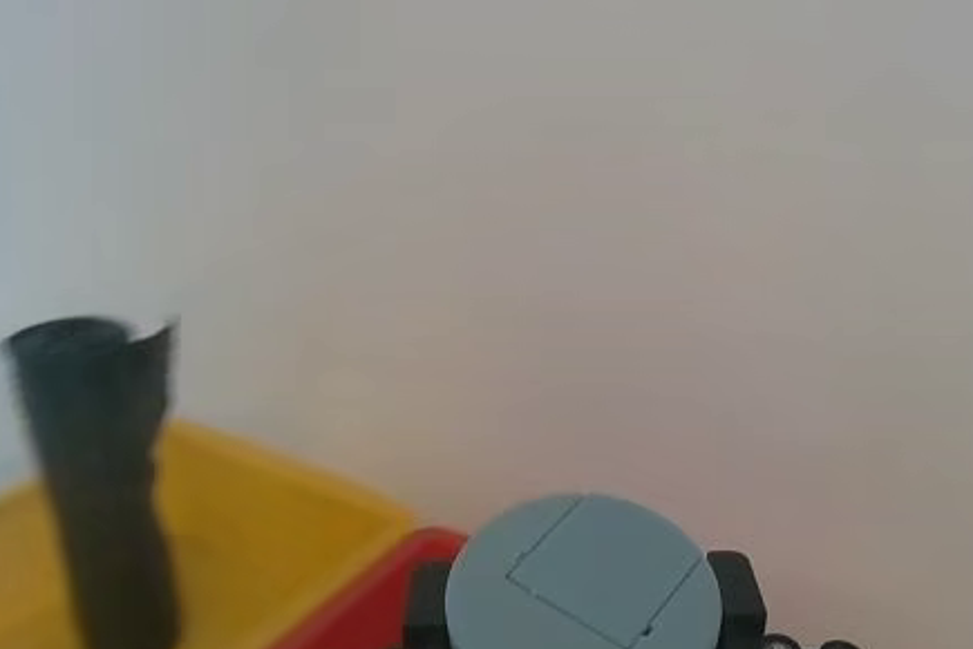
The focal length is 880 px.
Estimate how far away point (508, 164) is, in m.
0.403
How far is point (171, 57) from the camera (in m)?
0.508
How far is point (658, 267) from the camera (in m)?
0.378
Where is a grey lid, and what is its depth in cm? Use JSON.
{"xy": [571, 625], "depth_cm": 15.0}
